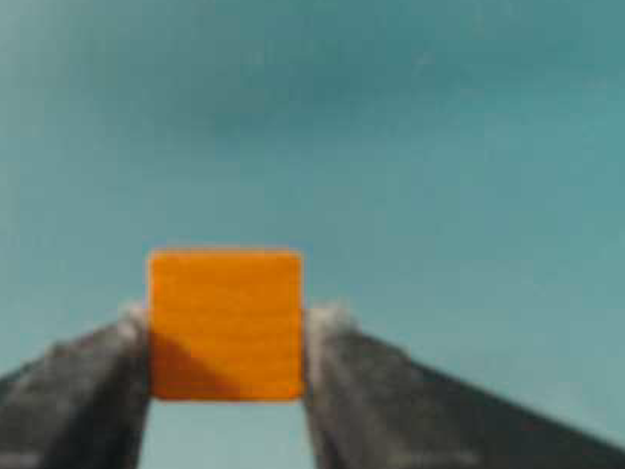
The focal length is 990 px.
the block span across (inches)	0.9
